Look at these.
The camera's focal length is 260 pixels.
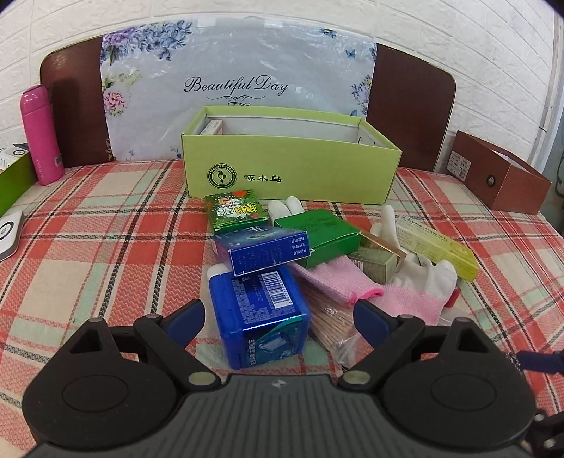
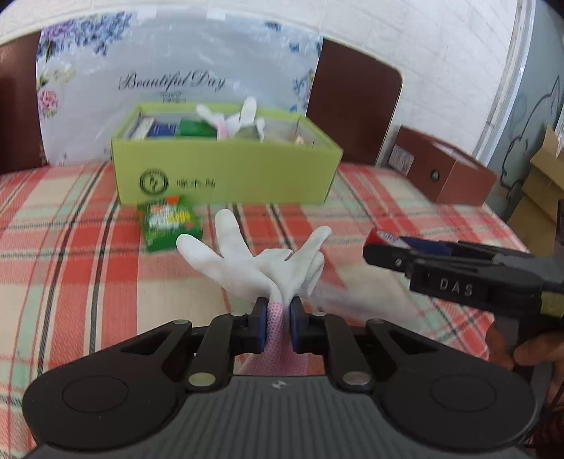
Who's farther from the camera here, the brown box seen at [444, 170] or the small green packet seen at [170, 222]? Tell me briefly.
Farther: the brown box
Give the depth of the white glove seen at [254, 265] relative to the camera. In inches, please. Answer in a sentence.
It's about 6.4 in away.
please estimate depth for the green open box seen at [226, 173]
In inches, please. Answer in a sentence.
That's 11.5 in.
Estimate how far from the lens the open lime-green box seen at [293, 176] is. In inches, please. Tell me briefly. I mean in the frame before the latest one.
About 12.5 in.
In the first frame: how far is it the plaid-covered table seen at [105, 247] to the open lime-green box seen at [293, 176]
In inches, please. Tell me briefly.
Looks like 9.4 in.
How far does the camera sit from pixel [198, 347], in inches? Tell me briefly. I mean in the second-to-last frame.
7.1 in or so.
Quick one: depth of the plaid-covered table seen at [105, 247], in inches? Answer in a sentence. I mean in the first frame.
Its depth is about 9.7 in.
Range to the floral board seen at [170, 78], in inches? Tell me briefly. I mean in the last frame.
12.7 in or so.
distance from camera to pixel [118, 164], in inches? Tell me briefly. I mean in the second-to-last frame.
About 15.7 in.
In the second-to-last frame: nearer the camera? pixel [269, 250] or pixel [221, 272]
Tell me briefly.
Going with pixel [269, 250].
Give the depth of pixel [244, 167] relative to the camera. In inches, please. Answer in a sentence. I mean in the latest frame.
I'd estimate 11.5 in.
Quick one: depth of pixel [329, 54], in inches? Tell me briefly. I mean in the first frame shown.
Looks like 14.0 in.
